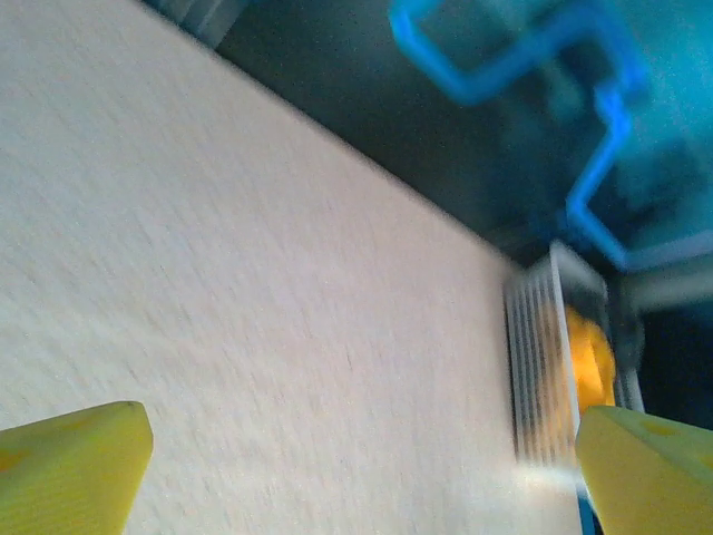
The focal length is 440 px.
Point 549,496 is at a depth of 0.621 m.
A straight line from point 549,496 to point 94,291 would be 0.646 m long.
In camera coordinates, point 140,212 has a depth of 0.338 m.
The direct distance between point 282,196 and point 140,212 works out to 0.144 m.
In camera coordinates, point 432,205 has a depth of 0.638 m.
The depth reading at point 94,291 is 0.298 m.
